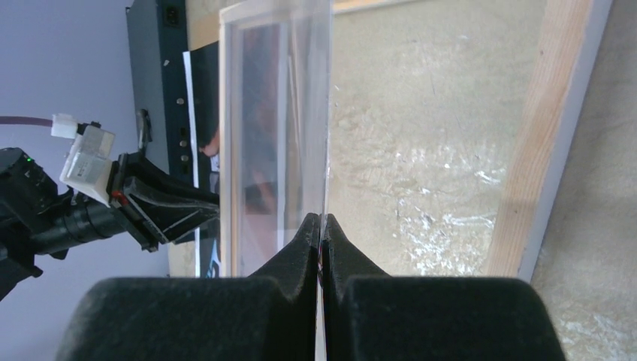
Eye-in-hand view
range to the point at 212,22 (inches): 17.0
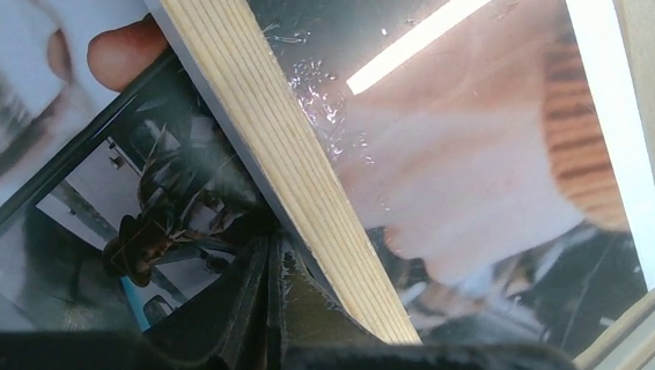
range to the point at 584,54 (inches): 7.3
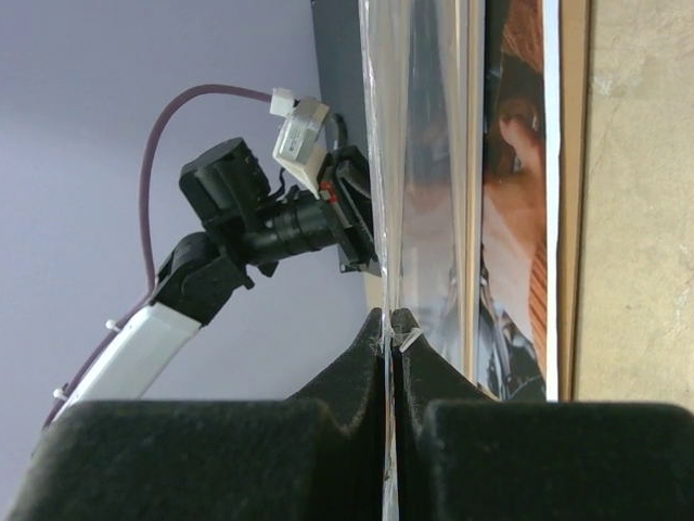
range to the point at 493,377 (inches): 16.6
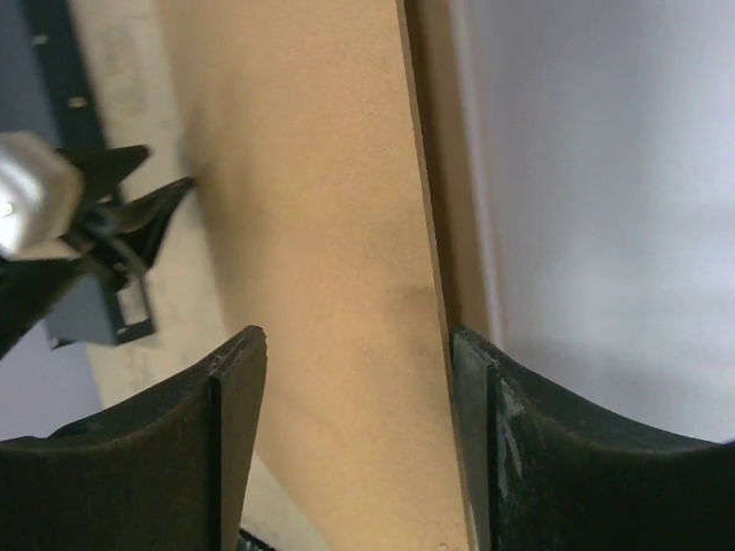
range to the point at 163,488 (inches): 2.8
